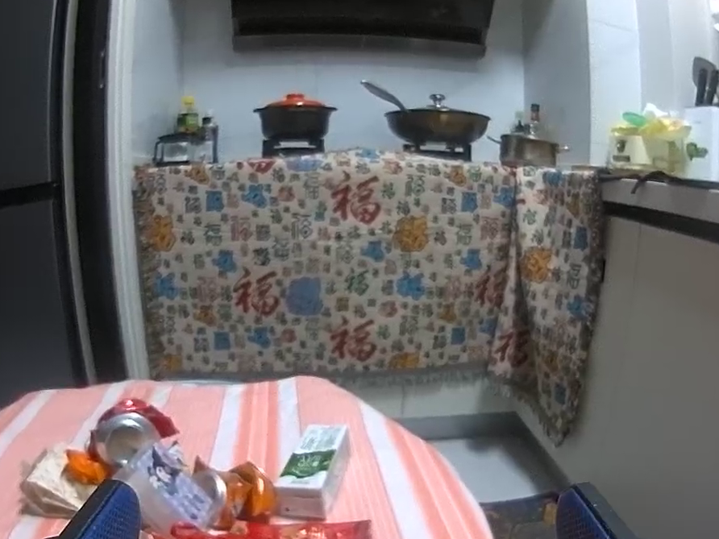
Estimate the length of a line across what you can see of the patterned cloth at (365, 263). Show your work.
True size ≈ 57.8 cm
Edge pixels: (354, 375), (376, 152)
Apparent size = √((376 - 354)² + (375 - 152)²) = 224 px
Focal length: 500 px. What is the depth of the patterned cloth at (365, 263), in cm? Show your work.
Distance from the camera = focal length · true size / apparent size = 500 · 57.8 / 224 = 129.0 cm
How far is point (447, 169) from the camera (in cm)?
115.9
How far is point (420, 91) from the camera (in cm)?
166.2
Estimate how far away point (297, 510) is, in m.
0.459
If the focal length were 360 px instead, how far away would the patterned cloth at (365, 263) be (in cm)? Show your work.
Distance from the camera = focal length · true size / apparent size = 360 · 57.8 / 224 = 92.9 cm
